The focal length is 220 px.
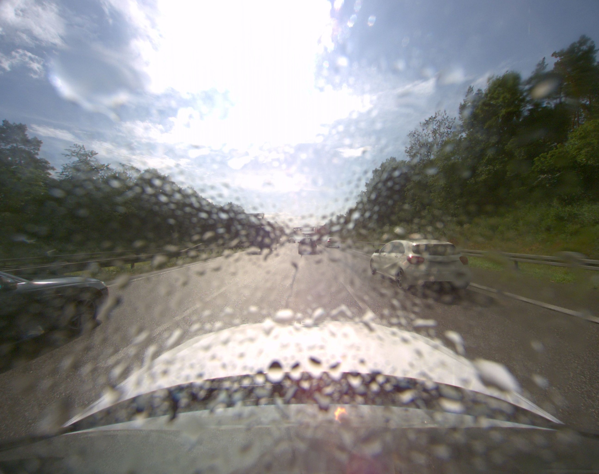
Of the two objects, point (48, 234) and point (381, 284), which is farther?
point (48, 234)

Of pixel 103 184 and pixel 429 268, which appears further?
pixel 103 184

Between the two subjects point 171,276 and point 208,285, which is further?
point 171,276

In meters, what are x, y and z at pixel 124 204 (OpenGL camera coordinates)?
(-29.64, 5.02, -37.16)

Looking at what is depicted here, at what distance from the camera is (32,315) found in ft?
9.88

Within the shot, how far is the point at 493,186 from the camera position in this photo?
18.7 metres

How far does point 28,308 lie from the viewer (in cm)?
299

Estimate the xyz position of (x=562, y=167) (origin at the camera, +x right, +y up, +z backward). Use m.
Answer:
(15.32, 3.95, -13.26)

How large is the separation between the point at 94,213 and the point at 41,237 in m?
6.37

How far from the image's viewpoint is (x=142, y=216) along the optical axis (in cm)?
5083

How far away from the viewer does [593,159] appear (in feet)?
38.4

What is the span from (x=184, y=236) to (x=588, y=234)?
71731 millimetres

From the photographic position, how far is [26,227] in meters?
27.4

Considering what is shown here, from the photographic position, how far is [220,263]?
13.6 m

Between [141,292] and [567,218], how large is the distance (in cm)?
1980

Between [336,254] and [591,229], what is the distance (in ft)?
45.8

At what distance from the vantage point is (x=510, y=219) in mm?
15237

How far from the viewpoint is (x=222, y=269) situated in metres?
11.2

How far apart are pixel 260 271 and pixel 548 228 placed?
15.9 meters

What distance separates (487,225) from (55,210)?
176 ft

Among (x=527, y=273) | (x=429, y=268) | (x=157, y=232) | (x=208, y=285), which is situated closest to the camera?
(x=429, y=268)

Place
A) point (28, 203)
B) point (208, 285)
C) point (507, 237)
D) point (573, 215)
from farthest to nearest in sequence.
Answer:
point (28, 203) > point (507, 237) > point (573, 215) > point (208, 285)

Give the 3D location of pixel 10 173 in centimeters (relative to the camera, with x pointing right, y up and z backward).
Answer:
(-4598, 964, -3520)
